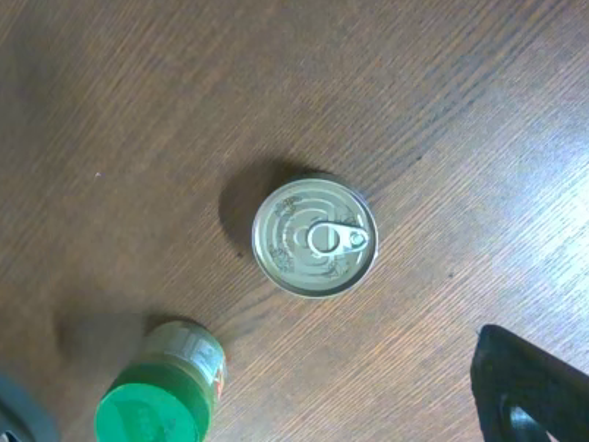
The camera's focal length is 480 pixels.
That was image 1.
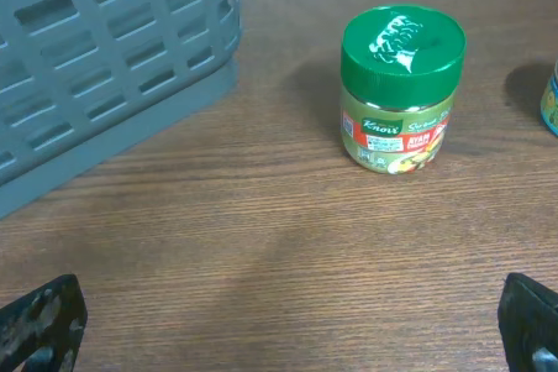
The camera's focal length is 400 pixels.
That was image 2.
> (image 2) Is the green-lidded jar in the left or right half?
right
